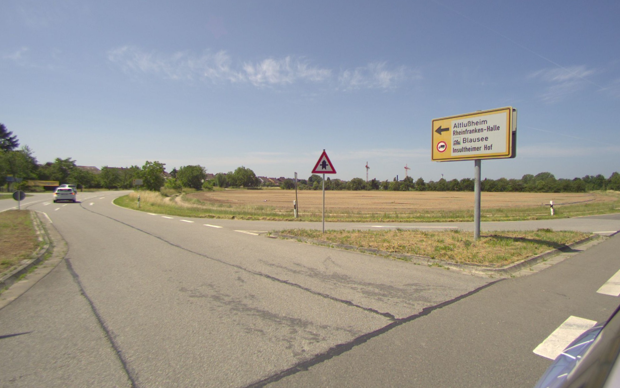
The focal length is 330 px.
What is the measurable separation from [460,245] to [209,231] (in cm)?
856

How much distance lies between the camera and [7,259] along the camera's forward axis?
6.37 m

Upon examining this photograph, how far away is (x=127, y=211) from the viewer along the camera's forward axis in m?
23.5

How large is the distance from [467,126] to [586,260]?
13.6ft

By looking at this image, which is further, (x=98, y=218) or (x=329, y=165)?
(x=98, y=218)

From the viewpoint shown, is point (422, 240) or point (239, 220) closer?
point (422, 240)

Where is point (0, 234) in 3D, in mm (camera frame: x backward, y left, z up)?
(-9859, 9315, -1169)

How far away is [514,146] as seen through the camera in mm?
8441

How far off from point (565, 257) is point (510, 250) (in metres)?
1.40

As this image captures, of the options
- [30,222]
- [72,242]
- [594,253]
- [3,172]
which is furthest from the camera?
[3,172]

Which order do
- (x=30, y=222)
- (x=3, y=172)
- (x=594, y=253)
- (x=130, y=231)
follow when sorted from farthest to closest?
1. (x=3, y=172)
2. (x=30, y=222)
3. (x=130, y=231)
4. (x=594, y=253)

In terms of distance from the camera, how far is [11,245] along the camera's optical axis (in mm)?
7964

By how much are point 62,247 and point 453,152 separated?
11.0 m

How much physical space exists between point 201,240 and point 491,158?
939 centimetres

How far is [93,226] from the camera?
43.9 ft

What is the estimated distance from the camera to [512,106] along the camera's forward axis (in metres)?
8.60

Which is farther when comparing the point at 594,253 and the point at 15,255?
the point at 594,253

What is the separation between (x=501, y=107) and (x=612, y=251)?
14.3ft

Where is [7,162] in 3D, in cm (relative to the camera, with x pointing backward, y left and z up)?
(-6412, 5937, 591)

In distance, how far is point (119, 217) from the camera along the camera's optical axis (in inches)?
714

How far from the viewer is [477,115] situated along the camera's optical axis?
362 inches

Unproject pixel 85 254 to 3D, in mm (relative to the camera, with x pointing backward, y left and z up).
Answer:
(-7773, 5298, -1375)

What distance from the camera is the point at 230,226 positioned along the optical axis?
47.0 ft
